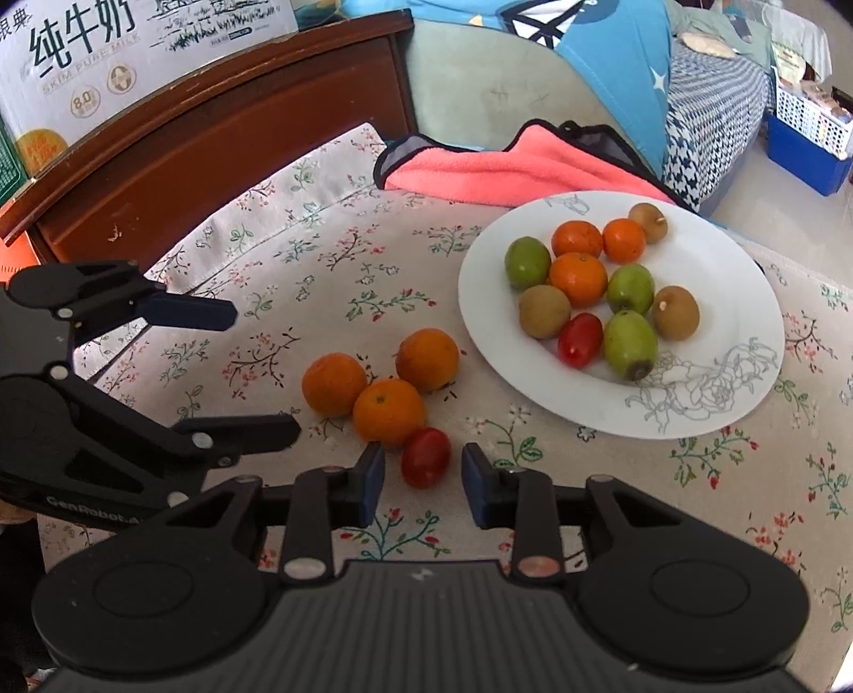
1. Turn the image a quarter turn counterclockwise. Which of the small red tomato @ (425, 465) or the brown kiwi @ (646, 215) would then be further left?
the brown kiwi
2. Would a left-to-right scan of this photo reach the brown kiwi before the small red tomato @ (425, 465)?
no
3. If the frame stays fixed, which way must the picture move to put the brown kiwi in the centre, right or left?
left
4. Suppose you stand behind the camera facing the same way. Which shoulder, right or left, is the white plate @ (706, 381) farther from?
left
